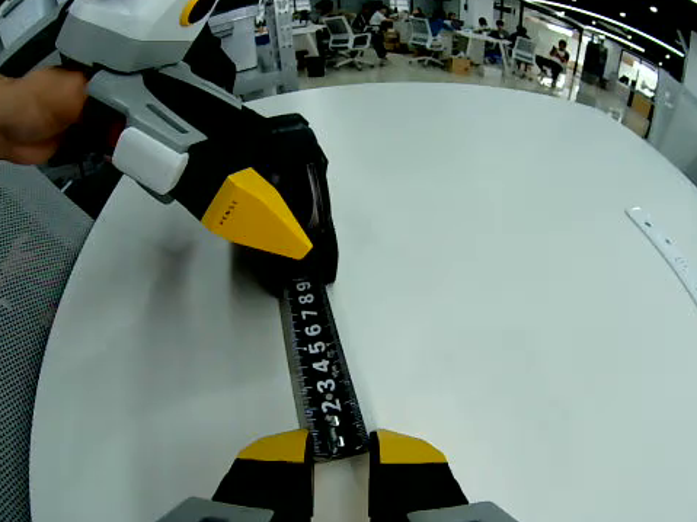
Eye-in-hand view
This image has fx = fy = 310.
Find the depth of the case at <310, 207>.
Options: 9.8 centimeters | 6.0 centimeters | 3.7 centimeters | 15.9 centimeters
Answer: 15.9 centimeters
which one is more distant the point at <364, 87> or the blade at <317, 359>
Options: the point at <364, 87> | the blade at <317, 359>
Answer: the point at <364, 87>
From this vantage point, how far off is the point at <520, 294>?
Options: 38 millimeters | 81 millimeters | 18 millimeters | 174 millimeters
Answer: 174 millimeters
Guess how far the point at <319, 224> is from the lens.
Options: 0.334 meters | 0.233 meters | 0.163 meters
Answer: 0.163 meters
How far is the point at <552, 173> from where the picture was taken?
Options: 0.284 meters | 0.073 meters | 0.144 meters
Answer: 0.284 meters
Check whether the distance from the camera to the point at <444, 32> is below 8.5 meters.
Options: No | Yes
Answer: Yes
